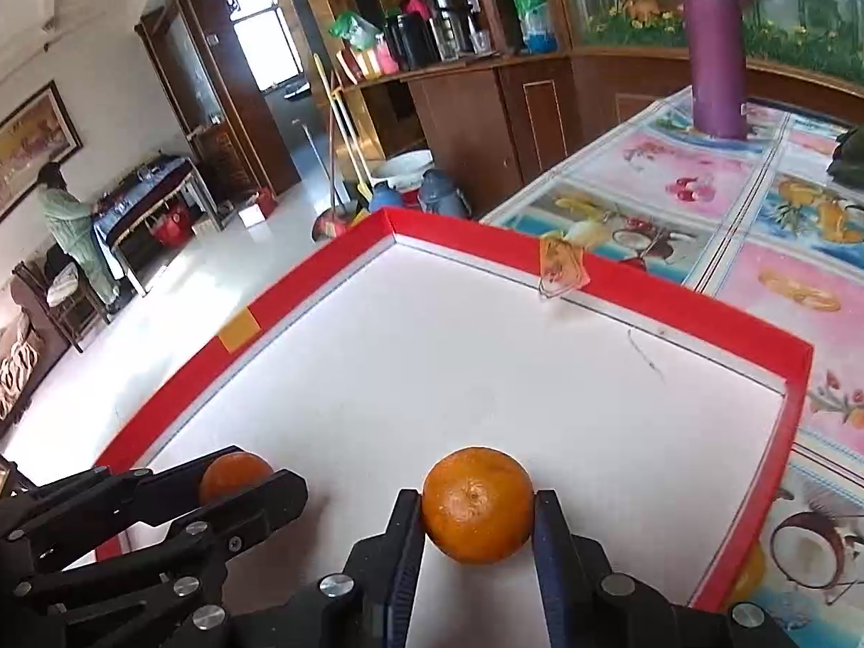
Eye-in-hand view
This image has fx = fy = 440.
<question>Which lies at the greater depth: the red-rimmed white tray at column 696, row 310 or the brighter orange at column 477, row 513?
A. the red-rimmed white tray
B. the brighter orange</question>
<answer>A.</answer>
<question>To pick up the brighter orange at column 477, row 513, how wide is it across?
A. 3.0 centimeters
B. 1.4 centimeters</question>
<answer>A.</answer>
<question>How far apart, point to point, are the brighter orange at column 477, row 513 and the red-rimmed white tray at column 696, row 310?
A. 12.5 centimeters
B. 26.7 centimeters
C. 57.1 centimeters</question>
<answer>A.</answer>
